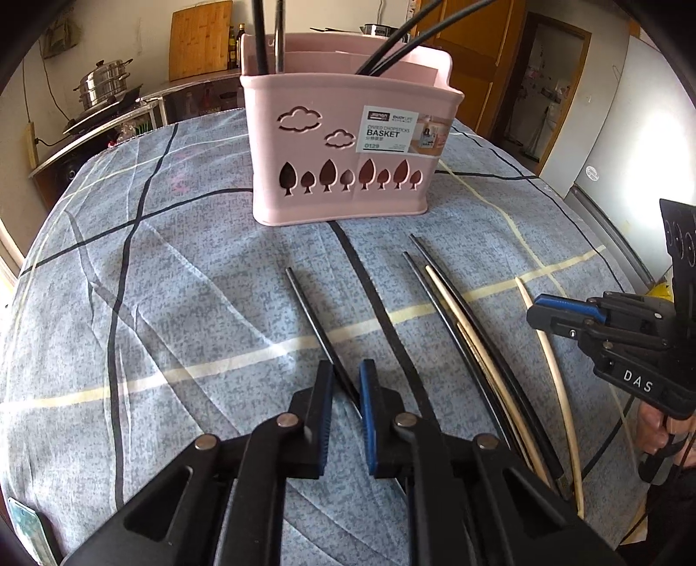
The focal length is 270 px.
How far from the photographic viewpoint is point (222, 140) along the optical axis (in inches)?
10.80

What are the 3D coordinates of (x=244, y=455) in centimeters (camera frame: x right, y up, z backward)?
(-2.7, -4.2, -6.0)

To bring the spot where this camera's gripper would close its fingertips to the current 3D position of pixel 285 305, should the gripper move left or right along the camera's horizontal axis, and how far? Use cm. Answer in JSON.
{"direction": "left", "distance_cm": 3.3}

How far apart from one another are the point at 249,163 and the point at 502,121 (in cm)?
342.1

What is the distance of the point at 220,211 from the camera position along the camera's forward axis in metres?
0.190

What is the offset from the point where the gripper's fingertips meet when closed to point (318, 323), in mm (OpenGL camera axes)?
(-13, 22, -13)

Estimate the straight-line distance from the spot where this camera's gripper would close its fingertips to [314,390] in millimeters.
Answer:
35

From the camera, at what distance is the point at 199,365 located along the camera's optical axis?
0.396 feet

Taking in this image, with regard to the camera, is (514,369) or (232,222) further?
(232,222)

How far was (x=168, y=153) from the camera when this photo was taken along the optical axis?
259 millimetres

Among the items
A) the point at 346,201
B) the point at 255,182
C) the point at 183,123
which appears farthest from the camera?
the point at 183,123

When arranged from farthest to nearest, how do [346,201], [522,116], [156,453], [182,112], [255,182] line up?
[522,116] > [182,112] > [346,201] > [255,182] > [156,453]

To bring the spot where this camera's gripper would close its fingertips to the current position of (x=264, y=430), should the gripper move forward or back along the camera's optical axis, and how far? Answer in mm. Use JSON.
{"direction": "back", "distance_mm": 59}

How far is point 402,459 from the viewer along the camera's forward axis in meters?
0.065

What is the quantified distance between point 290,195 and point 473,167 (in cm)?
26.0

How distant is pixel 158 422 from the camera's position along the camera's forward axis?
0.099 metres

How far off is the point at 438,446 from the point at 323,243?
0.145m

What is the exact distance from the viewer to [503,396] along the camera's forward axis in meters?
0.126

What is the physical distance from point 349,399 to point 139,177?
325mm

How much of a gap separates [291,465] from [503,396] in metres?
0.123

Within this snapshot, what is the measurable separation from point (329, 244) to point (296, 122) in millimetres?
84

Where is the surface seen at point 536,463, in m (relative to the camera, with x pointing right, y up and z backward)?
(0.110, -0.093, -0.101)

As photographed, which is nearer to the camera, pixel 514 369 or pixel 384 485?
pixel 384 485

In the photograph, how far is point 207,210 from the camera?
7.47 inches

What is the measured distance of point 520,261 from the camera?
0.194m

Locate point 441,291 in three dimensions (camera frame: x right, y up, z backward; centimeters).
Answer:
(6.2, 0.5, -16.3)

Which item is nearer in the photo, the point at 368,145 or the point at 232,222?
the point at 368,145
